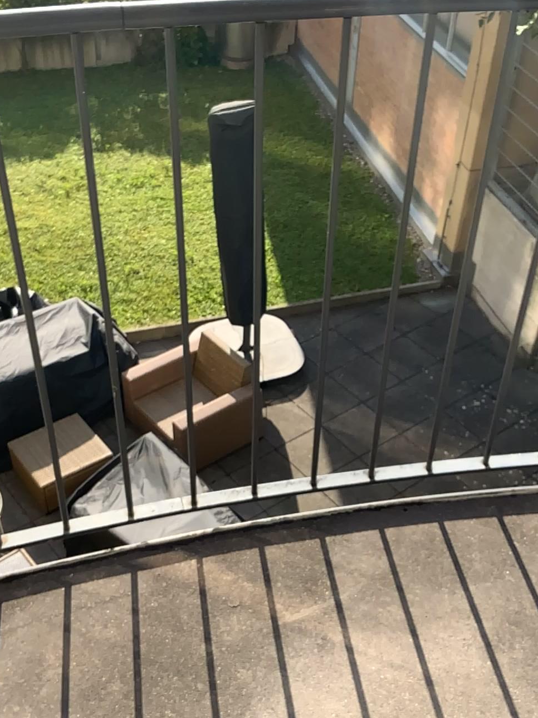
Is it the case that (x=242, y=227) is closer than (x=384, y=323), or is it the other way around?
(x=242, y=227)

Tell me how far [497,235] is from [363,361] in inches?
13.4

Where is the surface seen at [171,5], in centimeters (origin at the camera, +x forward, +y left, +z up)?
(124, 13, 48)

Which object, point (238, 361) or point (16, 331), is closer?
point (16, 331)

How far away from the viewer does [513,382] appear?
173cm

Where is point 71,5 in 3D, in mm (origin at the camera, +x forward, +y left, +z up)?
(1211, 264, 471)

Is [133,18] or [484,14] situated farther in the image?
[484,14]

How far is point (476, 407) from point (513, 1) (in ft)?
2.43

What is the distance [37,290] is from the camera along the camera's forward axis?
1.59m

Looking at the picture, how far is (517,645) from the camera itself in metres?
1.62

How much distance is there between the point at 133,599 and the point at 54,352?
0.50 metres

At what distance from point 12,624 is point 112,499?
11.9 inches

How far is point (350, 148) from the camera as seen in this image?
1.41m

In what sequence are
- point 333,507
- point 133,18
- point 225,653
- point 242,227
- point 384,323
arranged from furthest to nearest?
1. point 333,507
2. point 384,323
3. point 225,653
4. point 242,227
5. point 133,18

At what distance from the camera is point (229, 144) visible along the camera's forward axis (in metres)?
1.37

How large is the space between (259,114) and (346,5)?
9.2 inches

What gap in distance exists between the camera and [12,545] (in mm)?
1735

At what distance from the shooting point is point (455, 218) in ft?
4.91

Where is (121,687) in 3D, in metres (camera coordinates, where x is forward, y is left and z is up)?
(1.53, 0.26, -0.57)

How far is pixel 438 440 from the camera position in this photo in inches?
70.4

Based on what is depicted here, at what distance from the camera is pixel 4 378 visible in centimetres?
151

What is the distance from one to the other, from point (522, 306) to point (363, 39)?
0.59 metres

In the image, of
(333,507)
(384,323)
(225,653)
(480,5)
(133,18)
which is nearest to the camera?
(133,18)
